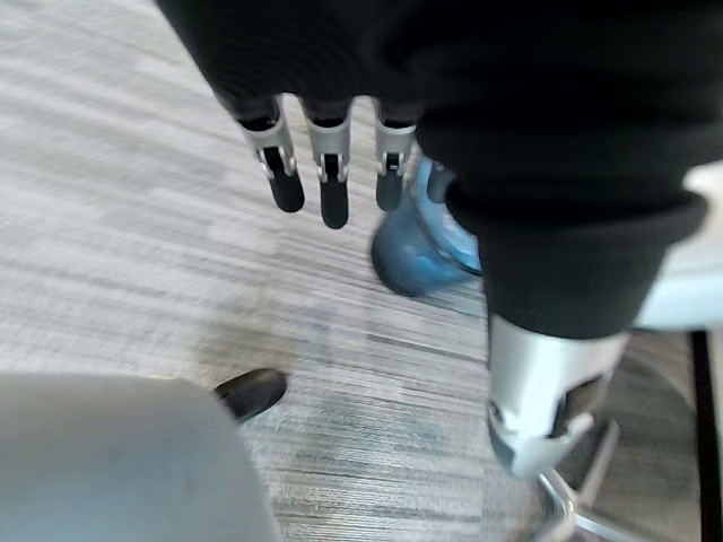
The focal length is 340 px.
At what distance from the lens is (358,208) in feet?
2.179

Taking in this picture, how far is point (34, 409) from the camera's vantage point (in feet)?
0.347

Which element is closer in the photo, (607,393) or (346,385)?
(346,385)

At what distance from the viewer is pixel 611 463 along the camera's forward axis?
726mm

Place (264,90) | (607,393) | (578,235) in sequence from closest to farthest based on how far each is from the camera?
(578,235) → (264,90) → (607,393)

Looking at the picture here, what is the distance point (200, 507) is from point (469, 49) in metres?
0.151

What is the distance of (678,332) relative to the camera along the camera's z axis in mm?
896

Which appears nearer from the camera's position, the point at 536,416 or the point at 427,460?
the point at 536,416

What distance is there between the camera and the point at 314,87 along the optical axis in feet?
0.205

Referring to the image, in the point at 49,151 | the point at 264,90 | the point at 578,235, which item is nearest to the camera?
the point at 578,235

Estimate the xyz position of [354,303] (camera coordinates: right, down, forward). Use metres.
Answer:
(-0.031, 0.041, 0.620)

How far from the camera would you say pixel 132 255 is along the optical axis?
0.520 metres

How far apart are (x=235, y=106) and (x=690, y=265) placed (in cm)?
53.1

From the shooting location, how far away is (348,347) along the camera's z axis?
0.600 meters

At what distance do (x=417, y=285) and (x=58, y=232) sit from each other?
0.546 meters

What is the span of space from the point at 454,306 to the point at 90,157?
67.1 centimetres

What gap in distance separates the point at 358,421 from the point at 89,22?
822 mm

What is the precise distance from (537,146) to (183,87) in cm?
73.5

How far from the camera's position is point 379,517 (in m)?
0.562

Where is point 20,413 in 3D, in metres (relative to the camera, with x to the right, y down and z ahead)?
(-0.106, 0.040, 0.102)

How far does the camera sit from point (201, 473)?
0.125m

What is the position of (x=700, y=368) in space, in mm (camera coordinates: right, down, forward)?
(854, 228, 886)
